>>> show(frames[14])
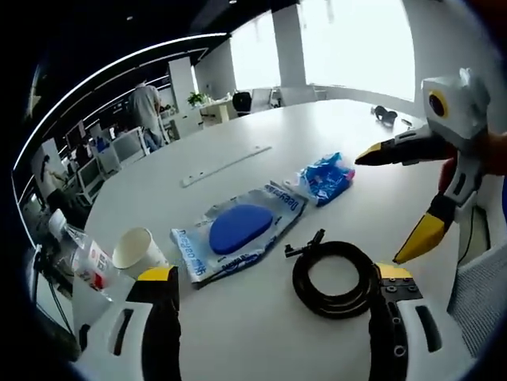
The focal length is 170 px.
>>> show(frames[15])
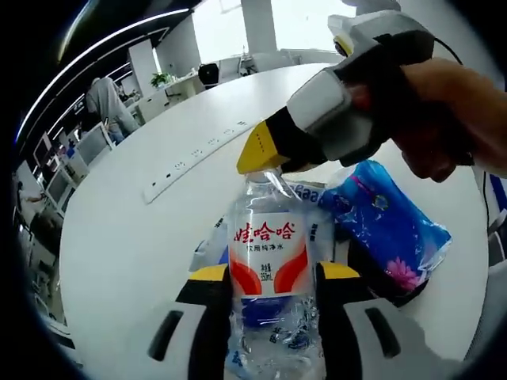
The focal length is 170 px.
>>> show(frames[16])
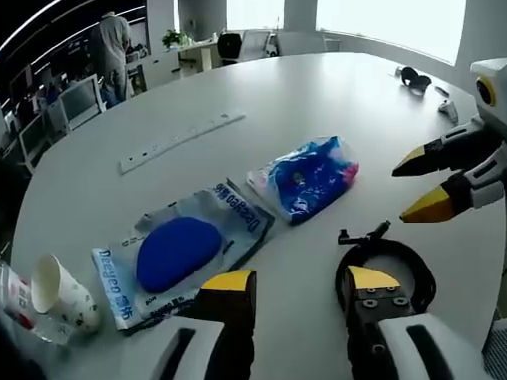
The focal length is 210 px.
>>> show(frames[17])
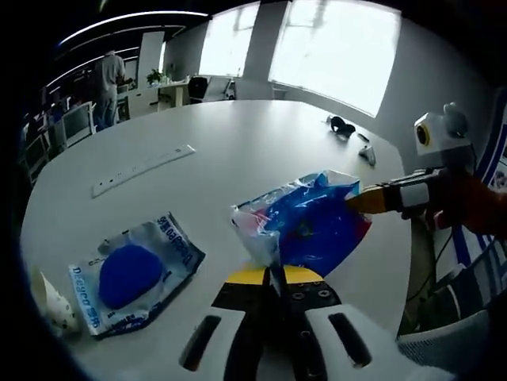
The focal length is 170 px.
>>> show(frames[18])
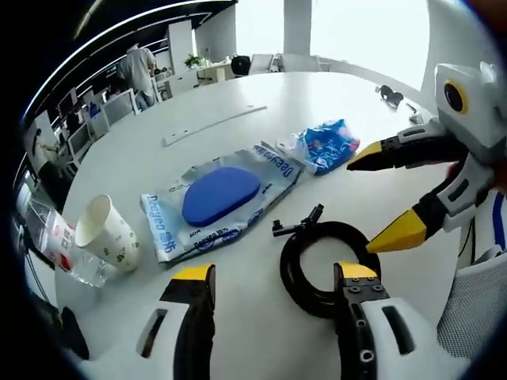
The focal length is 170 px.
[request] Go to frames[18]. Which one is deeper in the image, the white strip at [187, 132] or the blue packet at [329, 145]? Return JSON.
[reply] {"value": "white strip"}
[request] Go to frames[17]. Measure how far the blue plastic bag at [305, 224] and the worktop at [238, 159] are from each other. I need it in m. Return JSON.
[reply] {"value_m": 0.302}
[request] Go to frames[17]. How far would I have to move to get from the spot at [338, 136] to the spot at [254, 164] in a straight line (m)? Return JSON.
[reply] {"value_m": 0.598}
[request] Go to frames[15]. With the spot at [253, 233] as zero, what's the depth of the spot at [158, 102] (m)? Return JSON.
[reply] {"value_m": 1.930}
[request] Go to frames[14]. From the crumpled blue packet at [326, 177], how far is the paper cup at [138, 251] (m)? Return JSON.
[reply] {"value_m": 0.362}
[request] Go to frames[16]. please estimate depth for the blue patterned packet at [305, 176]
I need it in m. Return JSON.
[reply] {"value_m": 0.273}
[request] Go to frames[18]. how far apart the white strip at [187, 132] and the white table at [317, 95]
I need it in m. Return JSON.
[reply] {"value_m": 0.468}
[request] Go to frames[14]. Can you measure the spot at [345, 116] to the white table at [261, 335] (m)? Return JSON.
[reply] {"value_m": 1.015}
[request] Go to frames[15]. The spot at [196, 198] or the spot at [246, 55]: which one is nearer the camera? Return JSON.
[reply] {"value": "spot at [196, 198]"}
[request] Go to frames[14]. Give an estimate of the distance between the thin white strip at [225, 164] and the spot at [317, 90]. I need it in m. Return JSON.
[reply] {"value_m": 2.510}
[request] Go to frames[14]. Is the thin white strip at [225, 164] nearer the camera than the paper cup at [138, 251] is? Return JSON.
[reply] {"value": false}
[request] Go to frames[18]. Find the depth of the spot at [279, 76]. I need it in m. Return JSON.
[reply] {"value_m": 0.825}
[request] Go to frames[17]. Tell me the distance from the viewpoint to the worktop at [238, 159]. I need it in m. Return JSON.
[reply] {"value_m": 0.406}
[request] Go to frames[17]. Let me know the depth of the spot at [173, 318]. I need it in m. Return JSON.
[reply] {"value_m": 0.129}
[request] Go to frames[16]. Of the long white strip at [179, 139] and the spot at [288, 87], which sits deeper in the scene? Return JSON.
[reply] {"value": "spot at [288, 87]"}
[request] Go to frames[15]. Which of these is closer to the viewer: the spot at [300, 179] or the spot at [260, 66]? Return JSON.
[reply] {"value": "spot at [300, 179]"}
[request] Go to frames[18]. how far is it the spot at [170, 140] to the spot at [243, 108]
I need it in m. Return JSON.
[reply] {"value_m": 0.220}
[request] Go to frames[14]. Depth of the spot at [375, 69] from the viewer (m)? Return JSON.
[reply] {"value_m": 1.301}
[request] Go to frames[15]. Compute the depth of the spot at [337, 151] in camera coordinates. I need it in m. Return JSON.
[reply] {"value_m": 0.082}
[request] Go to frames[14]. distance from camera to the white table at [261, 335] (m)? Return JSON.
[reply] {"value_m": 0.134}
